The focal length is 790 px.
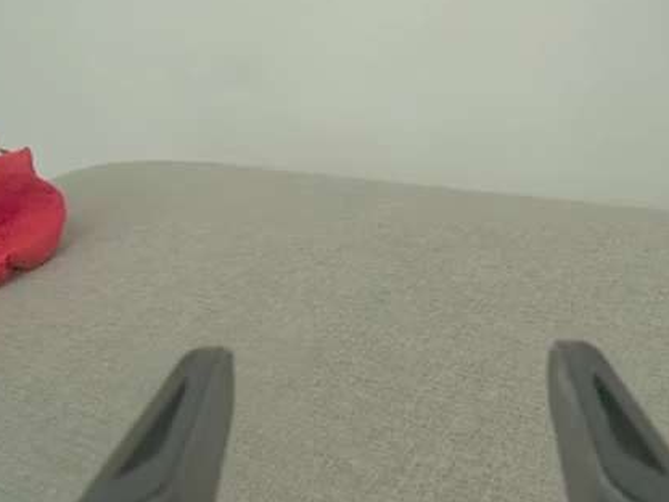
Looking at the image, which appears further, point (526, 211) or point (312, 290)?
point (526, 211)

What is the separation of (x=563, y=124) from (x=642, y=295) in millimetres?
311

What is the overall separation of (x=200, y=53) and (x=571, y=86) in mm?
361

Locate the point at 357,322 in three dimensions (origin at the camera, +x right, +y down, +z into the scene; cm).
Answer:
(1.0, 3.0, 32.7)

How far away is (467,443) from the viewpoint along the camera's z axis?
0.25 metres

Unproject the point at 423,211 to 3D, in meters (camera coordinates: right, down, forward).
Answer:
(0.048, -0.021, 0.425)

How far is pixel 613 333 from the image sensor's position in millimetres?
287

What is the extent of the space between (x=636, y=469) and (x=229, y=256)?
1.121ft

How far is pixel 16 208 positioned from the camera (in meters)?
0.47

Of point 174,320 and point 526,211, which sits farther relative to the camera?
point 526,211

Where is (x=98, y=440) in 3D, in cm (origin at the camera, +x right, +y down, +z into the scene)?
(-8.7, 7.0, 29.5)

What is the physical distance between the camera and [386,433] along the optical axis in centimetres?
26.1

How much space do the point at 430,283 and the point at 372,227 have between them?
0.08 meters

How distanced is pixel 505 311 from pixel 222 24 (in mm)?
514

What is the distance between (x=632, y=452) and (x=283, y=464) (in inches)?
7.32

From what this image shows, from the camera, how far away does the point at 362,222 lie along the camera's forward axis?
1.381 ft

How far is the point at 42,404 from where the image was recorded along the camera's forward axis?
12.83 inches

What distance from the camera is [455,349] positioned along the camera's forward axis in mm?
296

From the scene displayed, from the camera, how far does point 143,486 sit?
8.5cm

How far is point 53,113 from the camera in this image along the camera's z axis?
0.94 m
